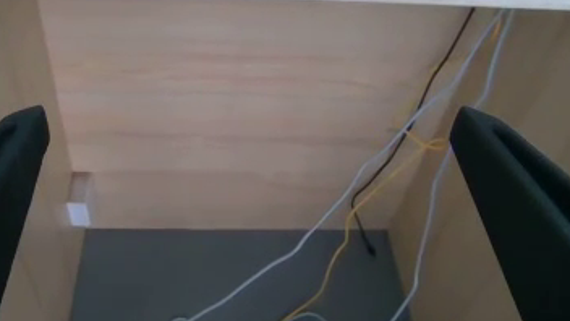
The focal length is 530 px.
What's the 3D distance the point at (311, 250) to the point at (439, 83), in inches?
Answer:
19.4
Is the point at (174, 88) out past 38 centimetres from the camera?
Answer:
yes
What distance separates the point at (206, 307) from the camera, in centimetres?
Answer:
115.5
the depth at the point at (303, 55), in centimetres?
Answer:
93.6
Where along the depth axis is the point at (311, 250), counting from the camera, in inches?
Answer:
50.4
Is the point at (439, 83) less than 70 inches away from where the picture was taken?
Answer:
yes
